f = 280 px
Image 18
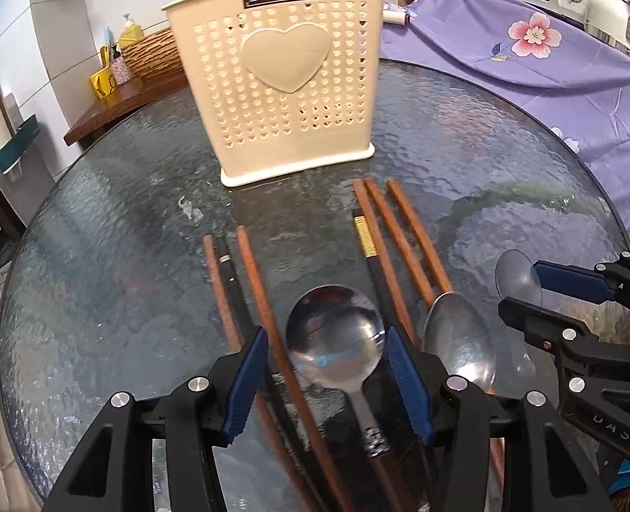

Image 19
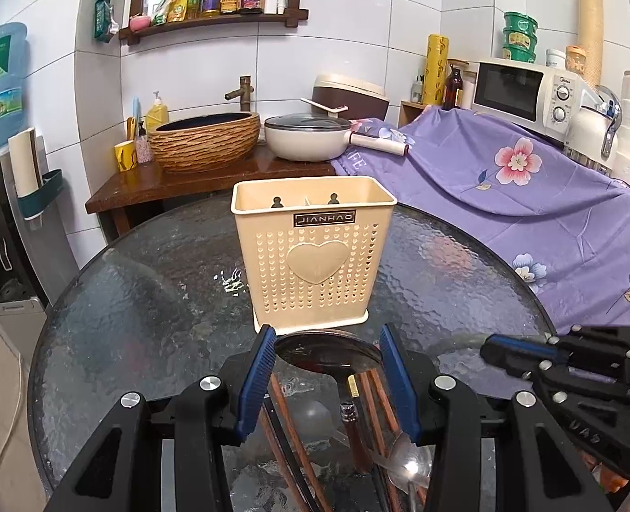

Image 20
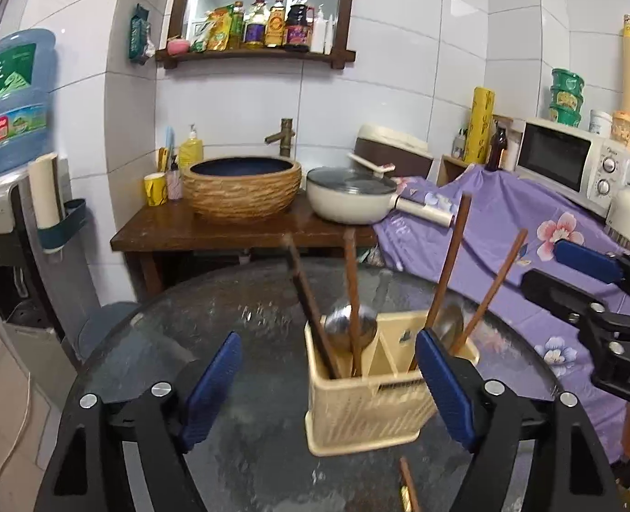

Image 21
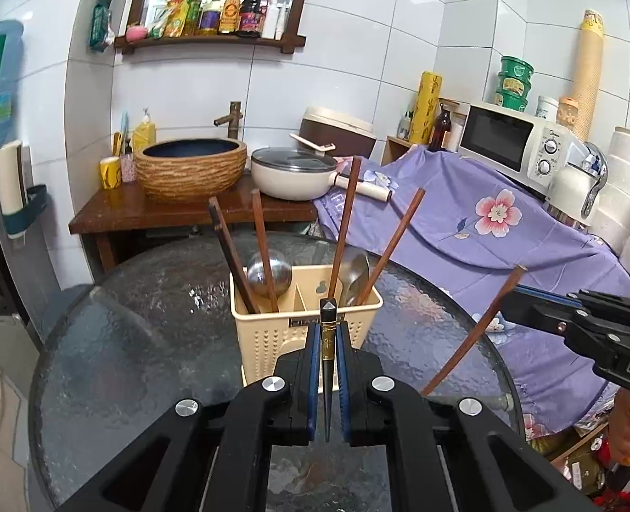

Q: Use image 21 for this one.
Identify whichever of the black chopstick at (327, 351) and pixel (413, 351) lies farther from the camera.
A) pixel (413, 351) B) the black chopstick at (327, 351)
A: A) pixel (413, 351)
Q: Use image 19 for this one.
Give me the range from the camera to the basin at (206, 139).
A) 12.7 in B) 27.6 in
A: B) 27.6 in
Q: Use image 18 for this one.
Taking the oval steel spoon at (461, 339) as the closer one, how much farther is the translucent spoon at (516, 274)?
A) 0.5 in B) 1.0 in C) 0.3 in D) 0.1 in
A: B) 1.0 in
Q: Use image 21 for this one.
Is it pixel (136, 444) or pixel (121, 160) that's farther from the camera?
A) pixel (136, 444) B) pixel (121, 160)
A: B) pixel (121, 160)
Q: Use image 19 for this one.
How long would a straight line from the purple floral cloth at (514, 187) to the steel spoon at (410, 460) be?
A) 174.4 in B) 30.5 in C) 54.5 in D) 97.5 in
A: B) 30.5 in
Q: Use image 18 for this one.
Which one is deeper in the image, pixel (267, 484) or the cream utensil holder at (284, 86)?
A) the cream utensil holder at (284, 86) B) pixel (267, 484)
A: A) the cream utensil holder at (284, 86)
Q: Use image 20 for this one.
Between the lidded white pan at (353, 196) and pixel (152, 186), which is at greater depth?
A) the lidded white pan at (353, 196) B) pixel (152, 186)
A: B) pixel (152, 186)
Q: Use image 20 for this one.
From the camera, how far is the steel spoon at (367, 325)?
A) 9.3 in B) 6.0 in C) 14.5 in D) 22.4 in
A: A) 9.3 in
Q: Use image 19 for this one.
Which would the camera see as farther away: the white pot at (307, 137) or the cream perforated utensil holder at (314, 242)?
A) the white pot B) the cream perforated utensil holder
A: A) the white pot
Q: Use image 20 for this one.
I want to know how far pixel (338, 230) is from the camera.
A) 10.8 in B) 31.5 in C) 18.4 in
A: B) 31.5 in
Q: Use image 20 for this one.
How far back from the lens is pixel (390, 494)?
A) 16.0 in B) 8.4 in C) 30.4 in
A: B) 8.4 in
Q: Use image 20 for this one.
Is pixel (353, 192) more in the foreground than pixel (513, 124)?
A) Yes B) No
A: A) Yes
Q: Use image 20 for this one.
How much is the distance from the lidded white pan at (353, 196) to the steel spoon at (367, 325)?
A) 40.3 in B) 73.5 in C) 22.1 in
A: C) 22.1 in
